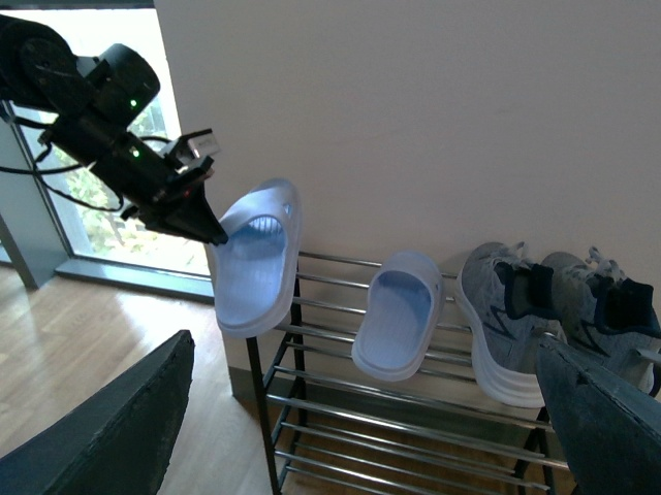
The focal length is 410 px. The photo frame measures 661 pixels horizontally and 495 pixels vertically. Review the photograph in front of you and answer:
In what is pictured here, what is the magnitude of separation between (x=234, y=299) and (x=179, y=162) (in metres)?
0.156

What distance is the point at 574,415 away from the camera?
85 mm

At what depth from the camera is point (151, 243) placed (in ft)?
5.037

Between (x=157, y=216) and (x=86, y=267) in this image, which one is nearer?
(x=157, y=216)

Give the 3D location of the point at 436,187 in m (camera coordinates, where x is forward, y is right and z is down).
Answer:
(0.614, 0.158, -0.097)

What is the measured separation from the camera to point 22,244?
142.7 cm

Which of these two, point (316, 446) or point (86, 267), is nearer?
point (316, 446)

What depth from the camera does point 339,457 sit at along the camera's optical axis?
936 millimetres

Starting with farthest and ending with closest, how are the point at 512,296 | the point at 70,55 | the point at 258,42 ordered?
1. the point at 258,42
2. the point at 512,296
3. the point at 70,55

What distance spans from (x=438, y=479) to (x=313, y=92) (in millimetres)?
819

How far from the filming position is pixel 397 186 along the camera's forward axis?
628 millimetres

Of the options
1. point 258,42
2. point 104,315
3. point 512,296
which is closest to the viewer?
point 512,296

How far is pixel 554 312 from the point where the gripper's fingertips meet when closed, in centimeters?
35.7

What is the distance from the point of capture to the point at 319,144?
0.626 metres

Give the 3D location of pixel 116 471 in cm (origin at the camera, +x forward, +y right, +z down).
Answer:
(7.0, -3.7, 3.8)

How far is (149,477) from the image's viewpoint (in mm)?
80

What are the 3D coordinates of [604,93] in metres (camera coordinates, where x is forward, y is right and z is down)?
(0.502, 0.338, -0.196)

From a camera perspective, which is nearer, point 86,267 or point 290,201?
point 290,201

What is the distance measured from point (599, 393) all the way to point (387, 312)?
467mm

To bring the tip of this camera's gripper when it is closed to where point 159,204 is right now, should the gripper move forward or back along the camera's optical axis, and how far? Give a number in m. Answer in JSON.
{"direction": "forward", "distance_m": 0.297}

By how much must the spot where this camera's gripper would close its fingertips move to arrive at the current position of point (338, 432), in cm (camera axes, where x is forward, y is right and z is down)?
(87.5, 1.0, 40.8)

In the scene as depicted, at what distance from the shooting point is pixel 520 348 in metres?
0.414

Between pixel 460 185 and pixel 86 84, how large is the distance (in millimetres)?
476

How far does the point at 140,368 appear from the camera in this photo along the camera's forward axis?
0.082 m

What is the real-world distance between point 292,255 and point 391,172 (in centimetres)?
23.5

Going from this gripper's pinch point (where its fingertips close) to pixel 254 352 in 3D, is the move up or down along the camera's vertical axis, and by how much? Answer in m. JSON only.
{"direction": "down", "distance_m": 0.124}

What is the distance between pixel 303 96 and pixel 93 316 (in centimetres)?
119.4
